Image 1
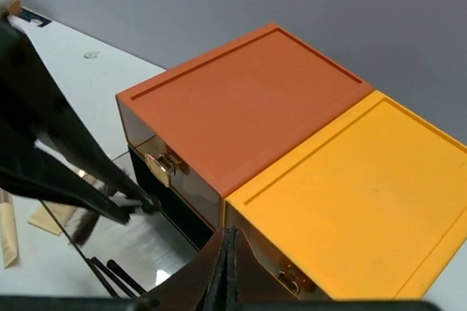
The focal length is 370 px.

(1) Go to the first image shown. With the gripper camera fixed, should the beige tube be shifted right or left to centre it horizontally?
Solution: right
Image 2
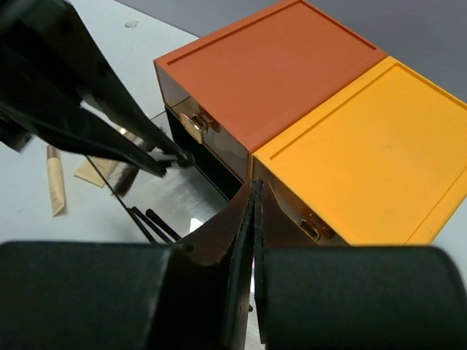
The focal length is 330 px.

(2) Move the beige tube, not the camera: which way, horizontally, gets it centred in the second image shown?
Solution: right
